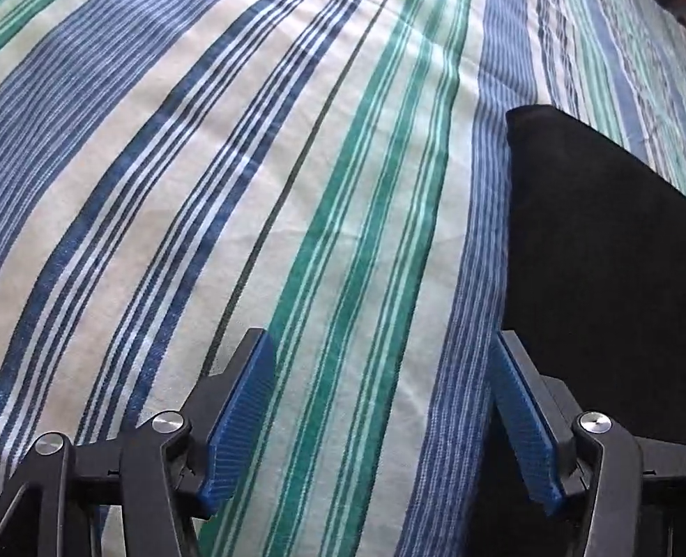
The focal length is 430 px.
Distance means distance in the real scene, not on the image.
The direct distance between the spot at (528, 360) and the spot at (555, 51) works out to 14.9 inches.
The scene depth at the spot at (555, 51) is 13.5 inches.
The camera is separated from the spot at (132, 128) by 5.4 inches.
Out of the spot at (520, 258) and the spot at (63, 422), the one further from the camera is the spot at (520, 258).
